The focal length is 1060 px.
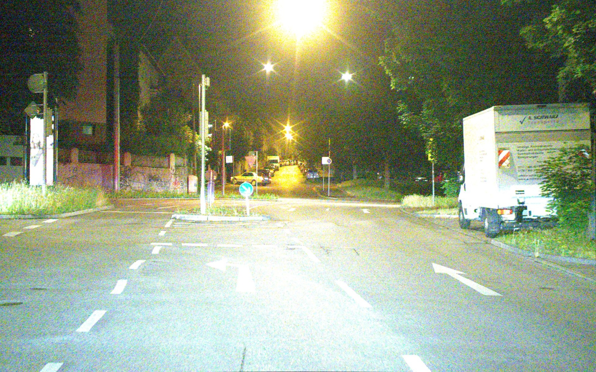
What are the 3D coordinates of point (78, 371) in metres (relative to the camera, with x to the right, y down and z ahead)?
(-1.62, 1.40, 7.91)

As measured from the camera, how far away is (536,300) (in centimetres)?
1319

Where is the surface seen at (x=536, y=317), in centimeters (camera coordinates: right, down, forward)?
(256, 144, 1135)

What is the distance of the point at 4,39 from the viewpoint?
40.7 m

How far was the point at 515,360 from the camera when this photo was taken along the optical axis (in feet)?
28.8

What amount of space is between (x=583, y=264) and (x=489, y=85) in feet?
56.7

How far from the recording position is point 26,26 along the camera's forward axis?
137 ft

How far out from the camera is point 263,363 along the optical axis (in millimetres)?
8379

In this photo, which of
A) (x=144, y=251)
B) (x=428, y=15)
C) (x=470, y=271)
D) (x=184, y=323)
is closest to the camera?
(x=184, y=323)

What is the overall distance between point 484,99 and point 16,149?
29.3 metres

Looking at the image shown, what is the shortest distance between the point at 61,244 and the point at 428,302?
10.2 m

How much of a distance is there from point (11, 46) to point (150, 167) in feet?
74.0

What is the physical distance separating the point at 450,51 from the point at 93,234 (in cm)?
1504

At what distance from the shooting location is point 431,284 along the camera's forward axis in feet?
48.8

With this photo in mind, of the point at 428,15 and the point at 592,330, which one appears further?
the point at 428,15

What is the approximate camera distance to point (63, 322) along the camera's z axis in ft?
33.9

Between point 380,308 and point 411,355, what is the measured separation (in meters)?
2.95

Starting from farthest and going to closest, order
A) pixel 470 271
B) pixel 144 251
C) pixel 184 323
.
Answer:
pixel 144 251
pixel 470 271
pixel 184 323

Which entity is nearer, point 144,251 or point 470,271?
point 470,271

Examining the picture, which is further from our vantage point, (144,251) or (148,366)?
(144,251)

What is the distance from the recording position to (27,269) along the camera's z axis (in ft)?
50.7

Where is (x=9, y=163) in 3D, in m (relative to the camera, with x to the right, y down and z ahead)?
(-15.85, -1.02, 58.91)

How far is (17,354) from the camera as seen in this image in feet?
28.1
